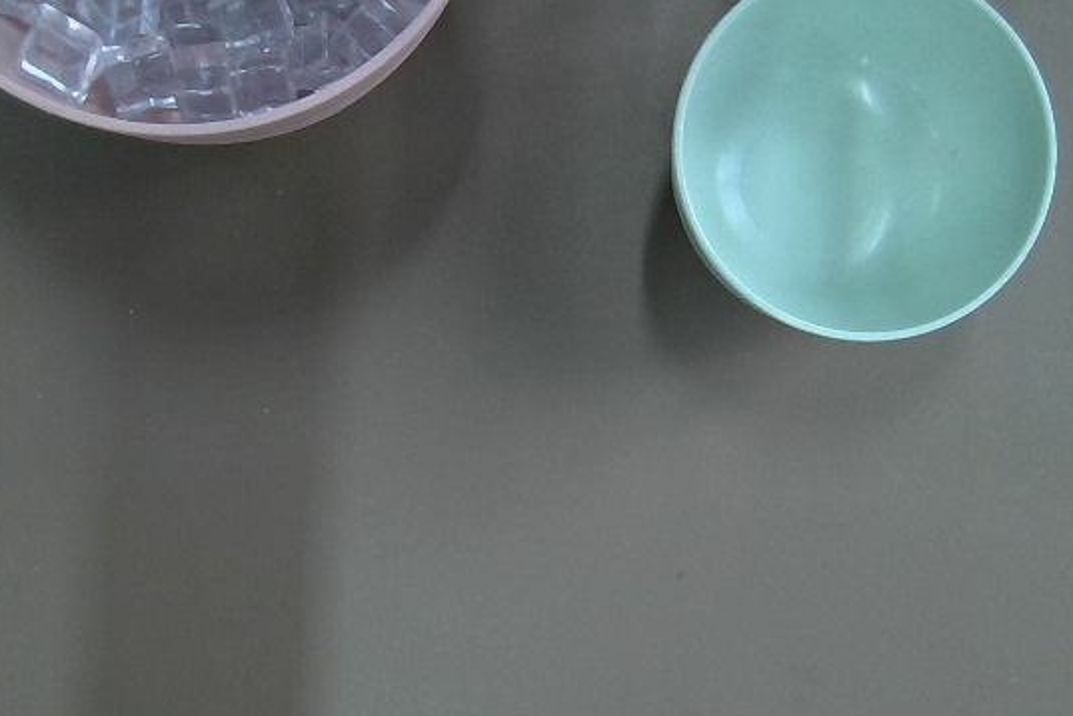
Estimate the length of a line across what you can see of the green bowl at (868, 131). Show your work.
Physical span ≈ 13.5 cm
Opposite edges: (674, 148), (1056, 148)
Apparent span = 1056 - 674 = 382 px
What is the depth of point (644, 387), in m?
0.374
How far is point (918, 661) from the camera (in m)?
0.375
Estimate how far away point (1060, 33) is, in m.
0.382
